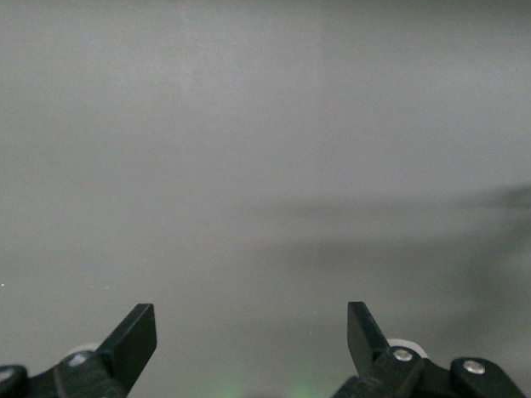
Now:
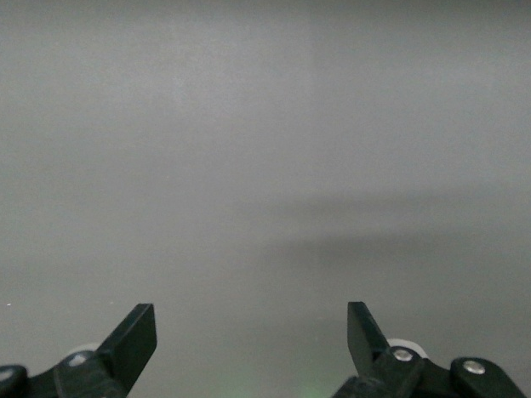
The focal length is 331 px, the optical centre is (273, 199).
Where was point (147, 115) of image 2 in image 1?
[153, 100]
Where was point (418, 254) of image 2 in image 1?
[416, 254]
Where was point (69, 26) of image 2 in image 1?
[78, 6]
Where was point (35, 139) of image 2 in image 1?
[36, 118]
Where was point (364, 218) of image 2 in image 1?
[365, 215]
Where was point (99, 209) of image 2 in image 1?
[98, 194]
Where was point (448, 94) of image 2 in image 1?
[454, 95]
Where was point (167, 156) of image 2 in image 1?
[170, 143]
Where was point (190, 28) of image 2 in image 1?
[200, 15]
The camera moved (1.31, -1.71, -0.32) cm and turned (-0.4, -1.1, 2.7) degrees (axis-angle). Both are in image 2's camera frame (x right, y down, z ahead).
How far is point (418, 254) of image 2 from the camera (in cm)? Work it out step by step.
Match in image 1: (416, 254)
Lens distortion: small
Without the rotation = (416, 254) rotated by (0.4, 1.1, -2.7) degrees = (426, 245)
Shift in y = 245 - 254 = -9 px, too small to triangulate
Estimated depth ≈ 58.6 cm
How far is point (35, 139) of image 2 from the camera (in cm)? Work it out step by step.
Match in image 1: (36, 118)
Lens distortion: small
Without the rotation = (36, 118) rotated by (0.4, 1.1, -2.7) degrees = (42, 128)
Shift in y = 128 - 139 = -11 px
Pixels from centre = 128 - 199 = -71 px
Depth = (focal length · move down - pixels from centre · move ahead) / shift = (331 · (-1.71) - (-71) · (-0.32)) / (-11) = (-566.01 - 22.72) / (-11) = -588.73 / (-11) = 53.5 cm
